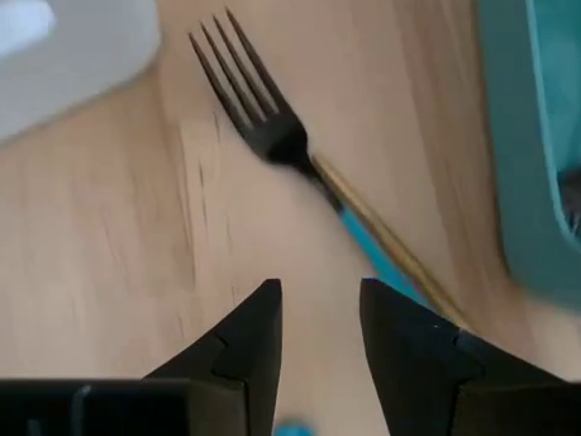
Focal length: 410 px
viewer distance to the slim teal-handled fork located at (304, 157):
7 inches
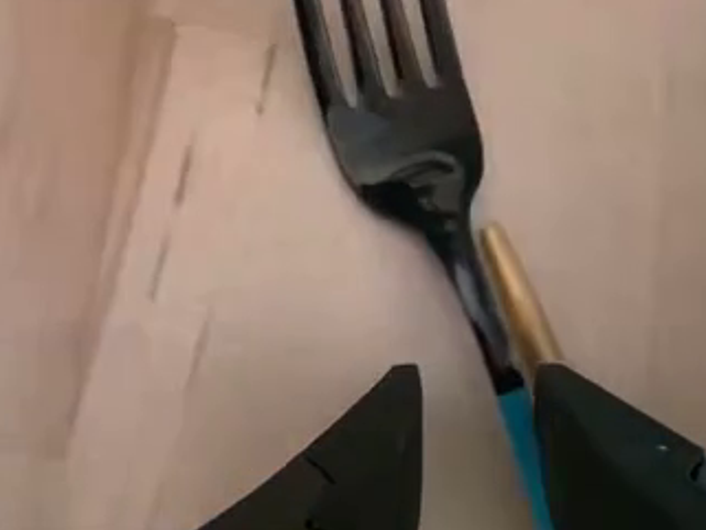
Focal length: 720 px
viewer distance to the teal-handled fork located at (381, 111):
5 inches
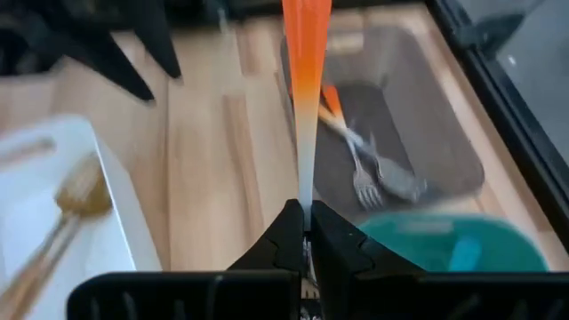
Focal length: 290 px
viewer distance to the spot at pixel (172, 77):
8 inches
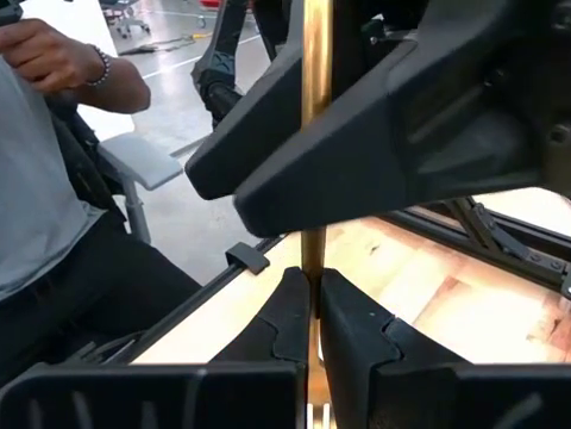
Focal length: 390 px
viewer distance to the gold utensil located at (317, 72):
3 inches
